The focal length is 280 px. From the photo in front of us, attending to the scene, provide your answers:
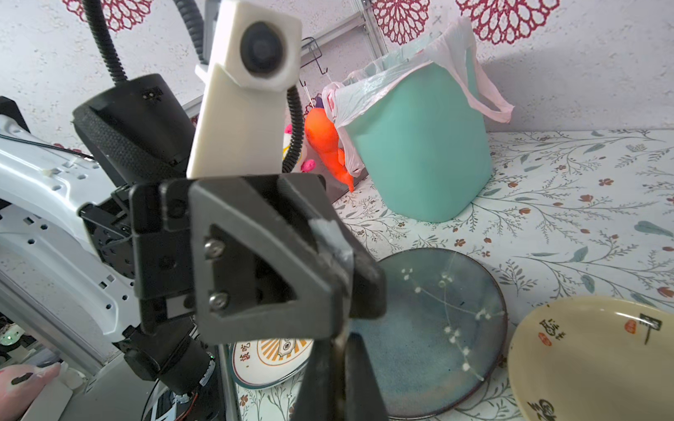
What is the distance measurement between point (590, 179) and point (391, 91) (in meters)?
0.323

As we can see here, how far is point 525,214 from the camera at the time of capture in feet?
1.374

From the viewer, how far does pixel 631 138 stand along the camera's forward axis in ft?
1.413

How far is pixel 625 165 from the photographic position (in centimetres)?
39.8

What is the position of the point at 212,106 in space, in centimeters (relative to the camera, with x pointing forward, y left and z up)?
(12.1, 5.5, 4.3)

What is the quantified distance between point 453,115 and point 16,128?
0.530 m

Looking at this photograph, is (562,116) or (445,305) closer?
(445,305)

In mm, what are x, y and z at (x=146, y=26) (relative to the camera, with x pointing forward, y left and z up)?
(585, 414, 373)

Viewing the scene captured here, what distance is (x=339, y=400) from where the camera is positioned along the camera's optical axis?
2.95 inches

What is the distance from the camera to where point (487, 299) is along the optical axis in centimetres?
32.3

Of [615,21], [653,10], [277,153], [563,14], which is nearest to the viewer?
[277,153]

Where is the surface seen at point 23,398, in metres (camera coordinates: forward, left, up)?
(0.538, 0.578, -0.321)

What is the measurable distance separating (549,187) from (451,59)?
248 mm

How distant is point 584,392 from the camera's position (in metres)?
0.240

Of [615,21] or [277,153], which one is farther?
[615,21]

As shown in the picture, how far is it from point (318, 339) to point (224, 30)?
0.380ft

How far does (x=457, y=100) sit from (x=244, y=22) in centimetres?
37.6

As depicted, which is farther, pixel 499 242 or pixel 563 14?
pixel 563 14

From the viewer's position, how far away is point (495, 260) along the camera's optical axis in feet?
1.254

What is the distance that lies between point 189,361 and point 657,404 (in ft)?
1.685

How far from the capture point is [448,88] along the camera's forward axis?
38.9 cm

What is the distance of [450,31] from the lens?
37.6cm

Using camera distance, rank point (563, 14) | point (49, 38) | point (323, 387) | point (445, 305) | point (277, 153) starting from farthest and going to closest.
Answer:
point (49, 38) → point (563, 14) → point (445, 305) → point (277, 153) → point (323, 387)
